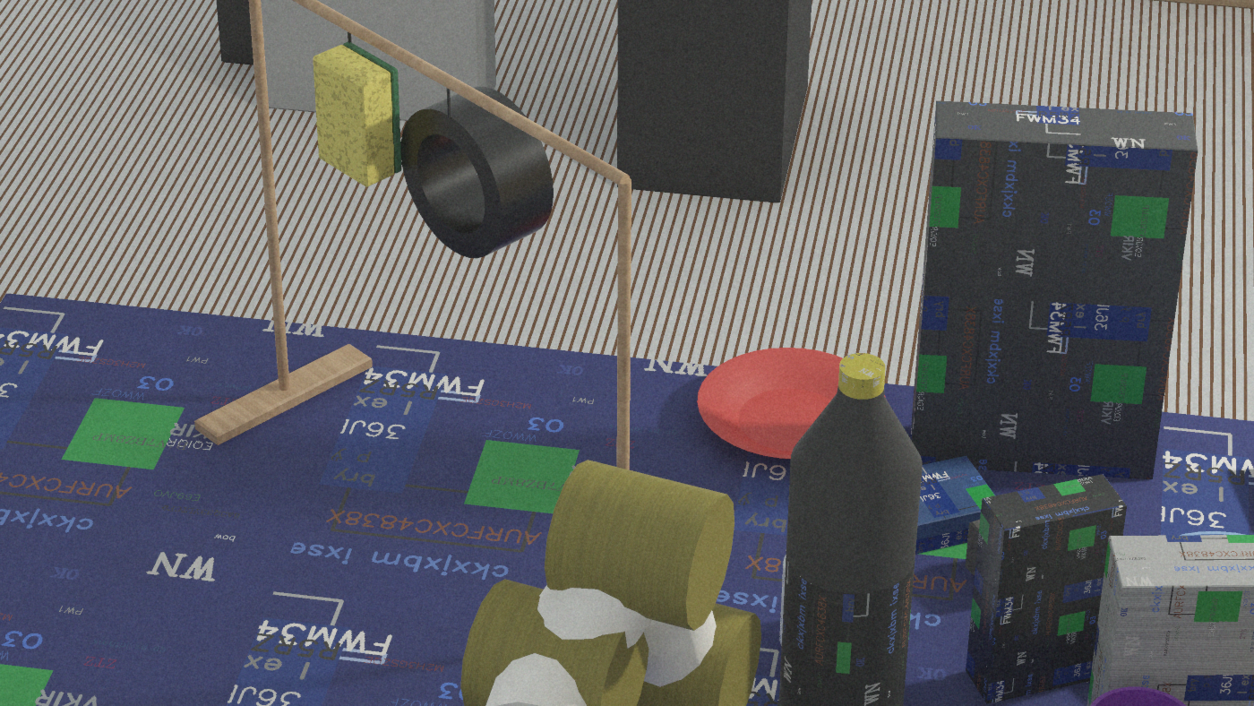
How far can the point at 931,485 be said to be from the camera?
2.255 meters

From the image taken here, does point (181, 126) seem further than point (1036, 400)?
Yes

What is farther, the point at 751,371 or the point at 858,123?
the point at 858,123

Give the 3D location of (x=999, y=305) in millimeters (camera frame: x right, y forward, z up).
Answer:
(285, 2228, 37)

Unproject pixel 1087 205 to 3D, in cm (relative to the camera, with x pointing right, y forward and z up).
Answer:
(34.4, 217.0, 11.0)

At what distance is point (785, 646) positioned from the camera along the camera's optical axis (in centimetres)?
202.2

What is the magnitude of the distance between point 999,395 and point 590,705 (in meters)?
0.609

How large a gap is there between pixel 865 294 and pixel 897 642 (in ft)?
5.694

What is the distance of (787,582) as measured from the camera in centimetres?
199.0

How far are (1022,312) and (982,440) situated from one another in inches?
4.96

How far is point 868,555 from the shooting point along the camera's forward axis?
1934 mm

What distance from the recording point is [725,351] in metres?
3.601

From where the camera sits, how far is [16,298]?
8.238 ft

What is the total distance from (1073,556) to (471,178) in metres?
0.515

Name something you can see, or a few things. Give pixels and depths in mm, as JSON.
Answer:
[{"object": "bottle", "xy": [850, 549], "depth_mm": 1931}, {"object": "sponge", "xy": [357, 113], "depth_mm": 2074}]

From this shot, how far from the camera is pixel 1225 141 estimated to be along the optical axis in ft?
13.196

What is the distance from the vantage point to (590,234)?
12.529 feet

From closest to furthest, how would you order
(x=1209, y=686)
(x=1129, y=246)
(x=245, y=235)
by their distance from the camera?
1. (x=1209, y=686)
2. (x=1129, y=246)
3. (x=245, y=235)
